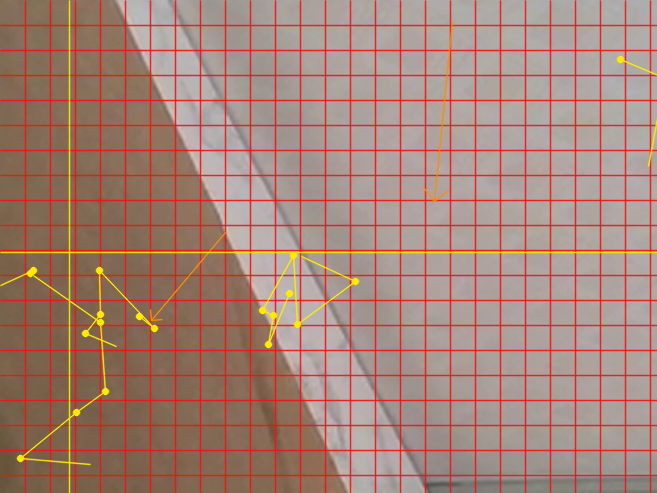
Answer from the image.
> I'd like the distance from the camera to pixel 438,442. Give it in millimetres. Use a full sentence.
The estimated depth of pixel 438,442 from the camera is 783 mm.
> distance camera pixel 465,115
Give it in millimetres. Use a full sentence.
Relative to the camera, pixel 465,115 sits at a depth of 496 mm.
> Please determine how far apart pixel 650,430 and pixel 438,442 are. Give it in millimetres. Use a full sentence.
The Euclidean distance from pixel 650,430 to pixel 438,442 measures 167 mm.
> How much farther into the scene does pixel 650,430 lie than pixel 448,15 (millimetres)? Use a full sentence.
From the viewpoint, pixel 650,430 is farther than pixel 448,15 by approximately 265 mm.
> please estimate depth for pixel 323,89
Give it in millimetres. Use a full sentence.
The camera sees pixel 323,89 at a depth of 498 mm.
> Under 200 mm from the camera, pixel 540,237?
No.
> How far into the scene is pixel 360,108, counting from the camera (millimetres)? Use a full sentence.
The camera sees pixel 360,108 at a depth of 505 mm.
